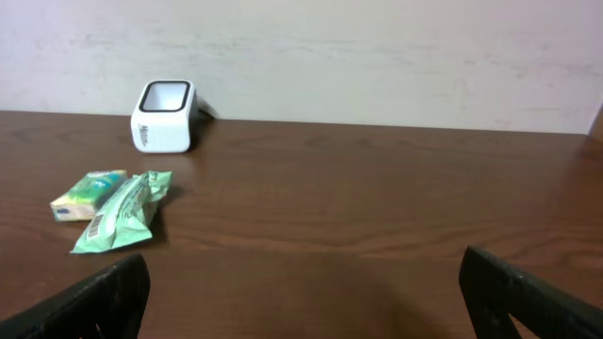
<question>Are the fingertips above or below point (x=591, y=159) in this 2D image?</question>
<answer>The fingertips appear below point (x=591, y=159) in the 2D image.</answer>
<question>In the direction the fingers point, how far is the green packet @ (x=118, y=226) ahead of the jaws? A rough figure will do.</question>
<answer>Around 17 centimeters to go.</answer>
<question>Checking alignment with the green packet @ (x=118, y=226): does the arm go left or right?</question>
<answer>I'm going with left.</answer>
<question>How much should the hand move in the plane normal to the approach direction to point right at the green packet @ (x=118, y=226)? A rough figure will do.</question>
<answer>The gripper should go 18 centimeters left and 10 centimeters down.</answer>
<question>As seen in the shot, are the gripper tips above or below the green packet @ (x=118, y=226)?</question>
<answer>In the shot, the gripper tips are below the green packet @ (x=118, y=226).</answer>
